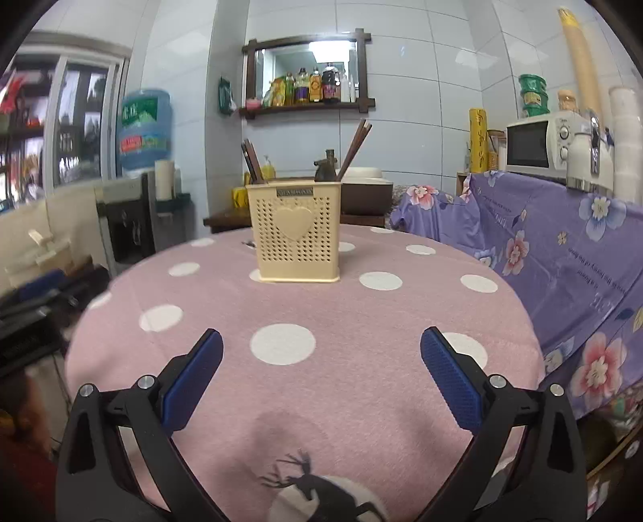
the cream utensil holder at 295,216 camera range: 35.1 cm
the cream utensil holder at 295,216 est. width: 13.0 cm
